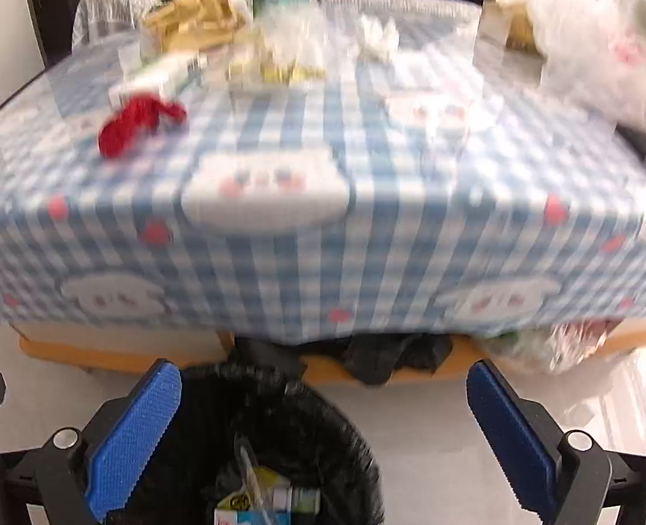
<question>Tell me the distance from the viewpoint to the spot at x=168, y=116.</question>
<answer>It's about 9.7 inches away.</answer>
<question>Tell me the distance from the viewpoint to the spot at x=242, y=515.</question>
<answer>It's about 15.4 inches away.</answer>
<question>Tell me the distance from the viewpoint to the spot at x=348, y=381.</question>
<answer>It's about 16.9 inches away.</answer>
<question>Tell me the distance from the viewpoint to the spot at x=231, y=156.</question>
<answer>It's about 8.8 inches away.</answer>
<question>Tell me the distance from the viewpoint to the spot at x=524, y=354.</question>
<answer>It's about 15.6 inches away.</answer>
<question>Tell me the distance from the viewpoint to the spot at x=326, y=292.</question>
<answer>It's about 10.4 inches away.</answer>
